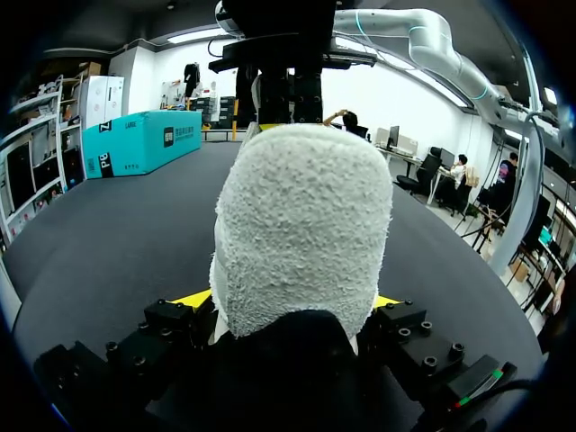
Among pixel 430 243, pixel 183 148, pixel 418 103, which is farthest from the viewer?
pixel 418 103

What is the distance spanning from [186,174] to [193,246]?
27.1 centimetres

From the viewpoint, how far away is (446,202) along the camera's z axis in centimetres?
306.9

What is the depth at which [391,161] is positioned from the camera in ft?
10.088

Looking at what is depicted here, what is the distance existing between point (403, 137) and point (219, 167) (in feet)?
12.598

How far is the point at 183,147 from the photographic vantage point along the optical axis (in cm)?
53.4

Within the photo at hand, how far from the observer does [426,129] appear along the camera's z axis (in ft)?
9.369

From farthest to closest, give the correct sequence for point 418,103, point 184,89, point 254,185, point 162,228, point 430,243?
1. point 418,103
2. point 184,89
3. point 430,243
4. point 162,228
5. point 254,185

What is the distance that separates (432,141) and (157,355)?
4.719 meters

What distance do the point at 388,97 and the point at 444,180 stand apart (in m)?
2.018

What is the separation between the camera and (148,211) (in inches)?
8.66

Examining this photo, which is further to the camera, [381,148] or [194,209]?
[381,148]

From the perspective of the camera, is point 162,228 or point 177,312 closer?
point 177,312

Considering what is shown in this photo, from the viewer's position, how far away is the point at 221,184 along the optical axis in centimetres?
33.7

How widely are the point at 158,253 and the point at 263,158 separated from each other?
0.168 m

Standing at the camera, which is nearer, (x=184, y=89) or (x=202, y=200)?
(x=202, y=200)

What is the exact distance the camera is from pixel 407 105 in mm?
2652

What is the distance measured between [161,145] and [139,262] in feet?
1.326

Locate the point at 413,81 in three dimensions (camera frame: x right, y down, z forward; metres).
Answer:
(2.551, -2.796, 2.371)

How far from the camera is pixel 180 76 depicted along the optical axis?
7.389 feet

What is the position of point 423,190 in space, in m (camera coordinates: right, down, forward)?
(2.295, -0.511, 2.554)

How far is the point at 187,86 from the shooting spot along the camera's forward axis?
182.1 cm

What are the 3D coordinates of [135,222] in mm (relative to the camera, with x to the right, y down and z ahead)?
(-198, 2, 192)
